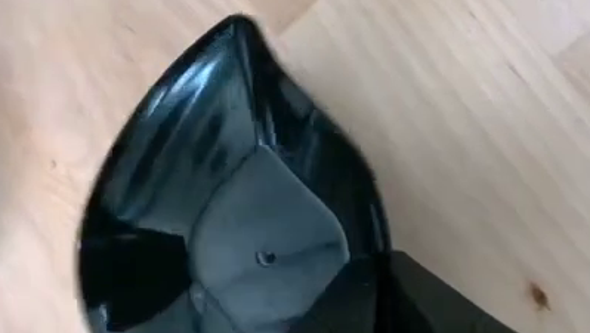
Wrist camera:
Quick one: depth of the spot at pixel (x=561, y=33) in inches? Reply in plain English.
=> I'd say 4.2 in.
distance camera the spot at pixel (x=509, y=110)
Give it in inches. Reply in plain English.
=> Somewhere near 4.4 in.
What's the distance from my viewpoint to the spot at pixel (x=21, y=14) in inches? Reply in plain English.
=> It's 6.8 in away.
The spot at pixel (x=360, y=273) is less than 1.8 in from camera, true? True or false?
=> False.
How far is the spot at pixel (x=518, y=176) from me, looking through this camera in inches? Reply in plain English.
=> 4.4 in or so.
